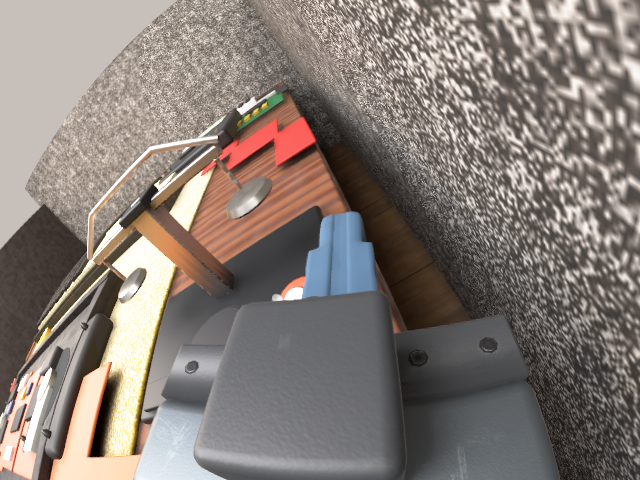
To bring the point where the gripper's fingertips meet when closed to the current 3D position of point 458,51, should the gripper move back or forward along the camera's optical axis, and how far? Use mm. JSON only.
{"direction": "forward", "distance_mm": 19}

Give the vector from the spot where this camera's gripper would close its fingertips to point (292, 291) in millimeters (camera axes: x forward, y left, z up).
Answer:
(45, 33, -38)

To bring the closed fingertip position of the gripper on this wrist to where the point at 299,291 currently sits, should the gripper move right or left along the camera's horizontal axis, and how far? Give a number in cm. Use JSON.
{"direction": "left", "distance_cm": 2.8}

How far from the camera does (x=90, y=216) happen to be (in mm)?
270

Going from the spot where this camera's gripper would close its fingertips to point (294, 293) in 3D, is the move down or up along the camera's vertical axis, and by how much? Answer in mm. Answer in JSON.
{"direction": "down", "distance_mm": 39}

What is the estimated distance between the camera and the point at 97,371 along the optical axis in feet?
1.22

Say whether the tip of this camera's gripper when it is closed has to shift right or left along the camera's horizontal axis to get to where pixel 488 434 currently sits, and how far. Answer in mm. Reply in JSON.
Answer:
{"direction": "right", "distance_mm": 19}

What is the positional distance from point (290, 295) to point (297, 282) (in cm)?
1.4

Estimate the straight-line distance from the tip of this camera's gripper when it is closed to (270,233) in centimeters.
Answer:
25.4

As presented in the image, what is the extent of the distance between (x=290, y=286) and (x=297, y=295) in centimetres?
1.7

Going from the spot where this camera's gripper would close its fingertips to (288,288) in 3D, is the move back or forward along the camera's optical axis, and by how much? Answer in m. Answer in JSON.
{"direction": "forward", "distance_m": 0.058}

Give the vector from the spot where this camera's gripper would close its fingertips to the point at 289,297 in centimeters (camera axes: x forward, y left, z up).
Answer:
(4.4, 3.5, -4.2)

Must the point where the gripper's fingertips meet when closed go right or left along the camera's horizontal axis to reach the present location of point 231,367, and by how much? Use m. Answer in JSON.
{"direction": "left", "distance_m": 0.029}

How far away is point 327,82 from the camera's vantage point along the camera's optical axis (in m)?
1.01

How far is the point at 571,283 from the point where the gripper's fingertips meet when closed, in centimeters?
20.7

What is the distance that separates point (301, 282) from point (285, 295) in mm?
15

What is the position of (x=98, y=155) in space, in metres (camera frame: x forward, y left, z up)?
(2.175, 2.096, 0.800)

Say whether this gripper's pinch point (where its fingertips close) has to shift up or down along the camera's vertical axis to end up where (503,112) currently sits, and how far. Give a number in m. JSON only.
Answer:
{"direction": "up", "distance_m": 0.091}

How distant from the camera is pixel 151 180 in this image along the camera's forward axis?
2.44m

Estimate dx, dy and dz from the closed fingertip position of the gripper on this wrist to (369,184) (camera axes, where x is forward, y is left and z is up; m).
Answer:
(1.642, -0.294, 0.342)
